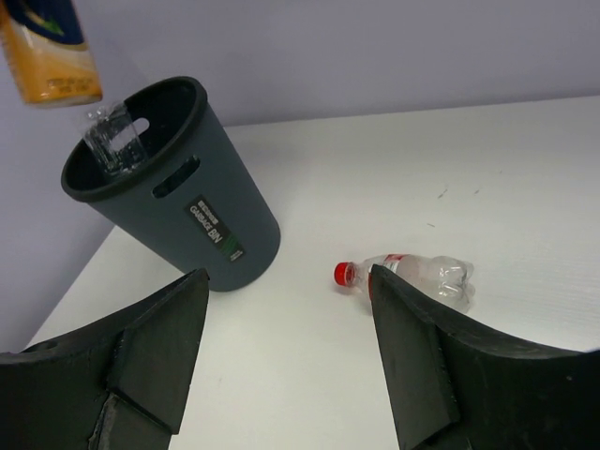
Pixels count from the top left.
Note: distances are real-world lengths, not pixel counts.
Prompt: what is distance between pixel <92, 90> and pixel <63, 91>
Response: ~2.5 cm.

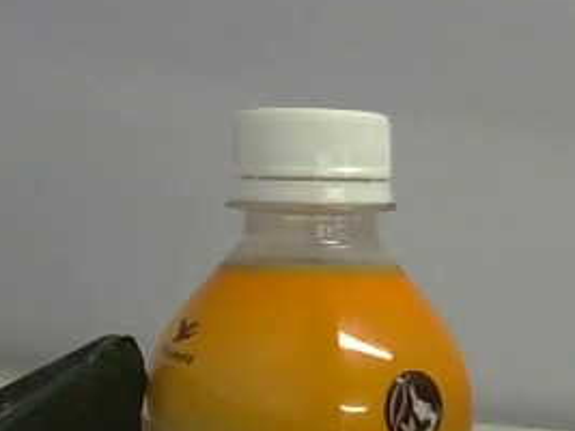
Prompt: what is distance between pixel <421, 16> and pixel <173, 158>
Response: ~14.7 cm.

